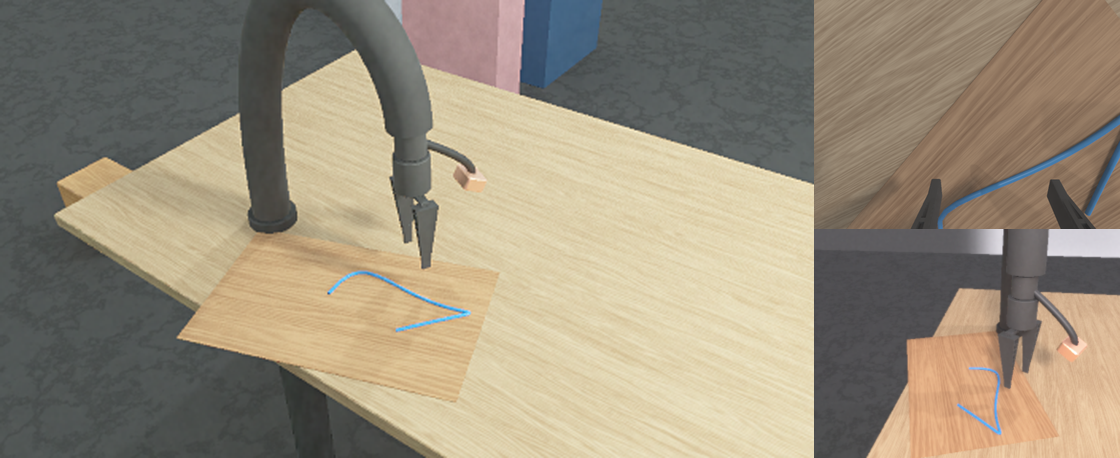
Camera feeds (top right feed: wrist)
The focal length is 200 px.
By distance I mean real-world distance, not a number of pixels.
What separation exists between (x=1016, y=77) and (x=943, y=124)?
6.8cm

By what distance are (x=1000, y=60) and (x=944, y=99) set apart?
0.051 meters

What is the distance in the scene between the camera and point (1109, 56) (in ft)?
0.458

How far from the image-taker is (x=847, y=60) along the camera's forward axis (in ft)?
0.466

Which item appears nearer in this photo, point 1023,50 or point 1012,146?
point 1023,50

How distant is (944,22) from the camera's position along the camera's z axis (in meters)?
0.132

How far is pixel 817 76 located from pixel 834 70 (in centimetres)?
1.4

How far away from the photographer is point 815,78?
0.147 m

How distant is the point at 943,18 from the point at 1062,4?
7.7 cm

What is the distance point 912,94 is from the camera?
0.500 feet

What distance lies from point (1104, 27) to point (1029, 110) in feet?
0.240

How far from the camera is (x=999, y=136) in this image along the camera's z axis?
16.6 cm

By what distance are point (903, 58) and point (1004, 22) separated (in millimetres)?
74

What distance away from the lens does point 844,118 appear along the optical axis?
0.527 feet

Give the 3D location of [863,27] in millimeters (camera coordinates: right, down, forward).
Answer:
(-69, -58, 133)

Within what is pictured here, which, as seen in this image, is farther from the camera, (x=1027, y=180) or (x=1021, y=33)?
(x=1027, y=180)

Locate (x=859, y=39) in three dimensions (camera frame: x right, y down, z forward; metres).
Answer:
(-0.074, -0.052, 0.136)

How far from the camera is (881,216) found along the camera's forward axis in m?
0.205

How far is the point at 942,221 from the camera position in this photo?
0.686 feet

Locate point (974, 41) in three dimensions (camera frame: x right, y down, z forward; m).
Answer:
(0.005, -0.051, 0.137)
